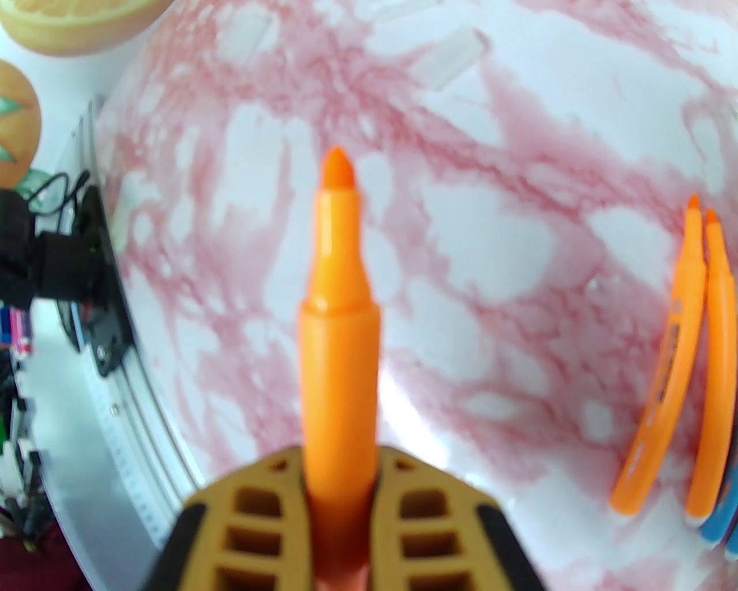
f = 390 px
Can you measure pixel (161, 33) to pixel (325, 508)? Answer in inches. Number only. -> 18.0
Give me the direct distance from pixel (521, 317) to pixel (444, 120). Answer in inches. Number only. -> 3.5
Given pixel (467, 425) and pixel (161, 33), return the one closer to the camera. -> pixel (467, 425)
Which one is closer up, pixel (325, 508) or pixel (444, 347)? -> pixel (325, 508)
